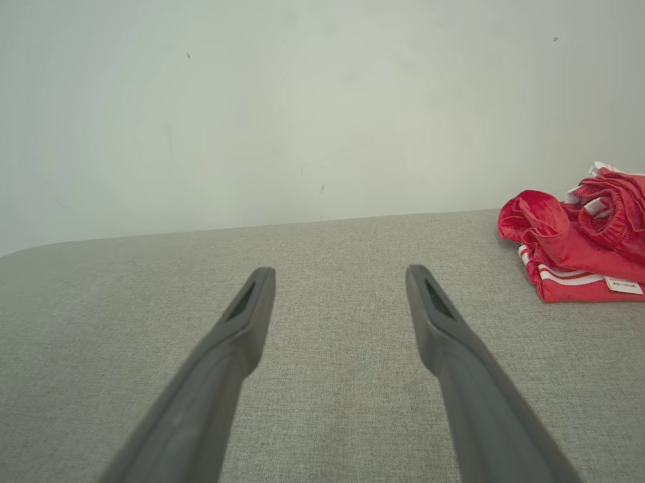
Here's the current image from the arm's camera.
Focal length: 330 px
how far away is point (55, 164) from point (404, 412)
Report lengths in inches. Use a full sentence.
The real-world distance between point (404, 412) and point (55, 164) is approximately 32.7 in.
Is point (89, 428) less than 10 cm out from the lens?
no
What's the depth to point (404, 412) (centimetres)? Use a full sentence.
Along the camera's viewing axis, point (404, 412) is 19.0 cm out.
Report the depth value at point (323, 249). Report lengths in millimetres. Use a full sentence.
Point (323, 249) sits 382 mm from the camera.
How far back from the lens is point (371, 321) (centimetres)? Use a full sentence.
The depth of point (371, 321) is 26.0 cm.
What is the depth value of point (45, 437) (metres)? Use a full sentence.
Point (45, 437) appears at a camera distance of 0.222 m.
